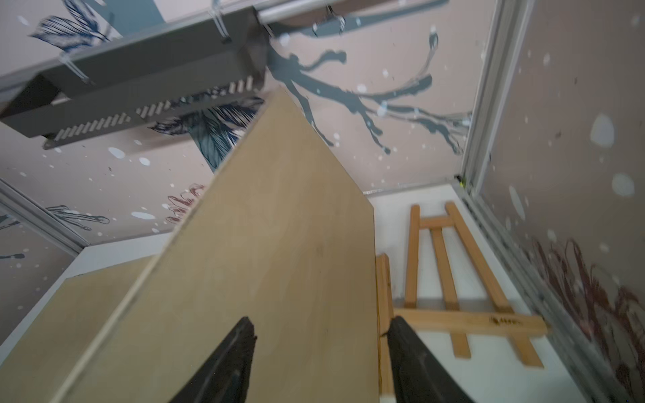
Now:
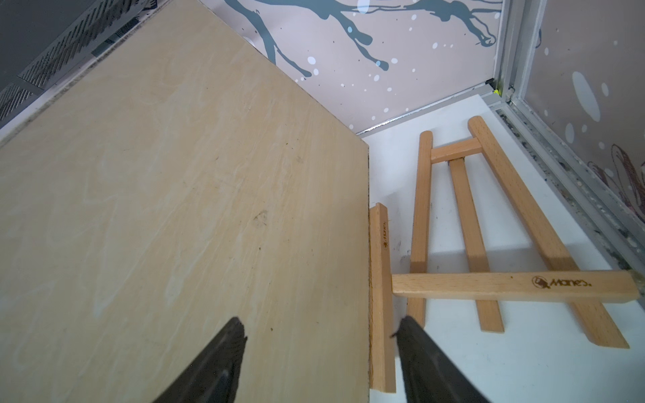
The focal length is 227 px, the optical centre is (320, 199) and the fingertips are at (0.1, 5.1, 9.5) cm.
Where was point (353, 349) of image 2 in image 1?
[369, 360]
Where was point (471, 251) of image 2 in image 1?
[447, 298]
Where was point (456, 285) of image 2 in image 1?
[437, 319]
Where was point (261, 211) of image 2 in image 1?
[320, 245]
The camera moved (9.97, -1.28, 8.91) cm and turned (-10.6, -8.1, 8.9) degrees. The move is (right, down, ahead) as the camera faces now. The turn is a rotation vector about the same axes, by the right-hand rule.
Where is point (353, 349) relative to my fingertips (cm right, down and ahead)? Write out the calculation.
Same point in image 1: (369, 360)
Lens distortion: small
With the camera's turn undone = (369, 360) rotated by (10.6, 8.1, -8.9) degrees = (417, 298)
Parallax in x = 417 − 353 = 64 px
Pixels from centre = 417 − 320 = 97 px
Depth = (focal length × move right − pixels from centre × move ahead) ÷ parallax = (227 × 9.97 − 97 × 8.91) ÷ 64 = (2263.19 − 864.27) ÷ 64 = 1398.92 ÷ 64 = 21.9 cm
Right of the camera ≈ 3.2 cm
Down from the camera ≈ 13.6 cm
Offset = (right, down, depth) − fingertips = (3.2, 13.6, 21.9) − (0.1, 5.1, 9.5) = (3.1, 8.5, 12.4) cm
Between the fingers? no
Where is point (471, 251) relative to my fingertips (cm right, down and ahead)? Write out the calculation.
Same point in image 1: (447, 298)
Lens distortion: small
With the camera's turn undone = (447, 298) rotated by (10.6, 8.1, -8.9) degrees = (496, 235)
Parallax in x = 496 − 471 = 25 px
Pixels from centre = 496 − 320 = 176 px
Depth = (focal length × move right − pixels from centre × move ahead) ÷ parallax = (227 × 9.97 − 176 × 8.91) ÷ 25 = (2263.19 − 1568.16) ÷ 25 = 695.03 ÷ 25 = 27.8 cm
Right of the camera ≈ 18.6 cm
Down from the camera ≈ 5.9 cm
Offset = (right, down, depth) − fingertips = (18.6, 5.9, 27.8) − (0.1, 5.1, 9.5) = (18.5, 0.8, 18.3) cm
Between the fingers? no
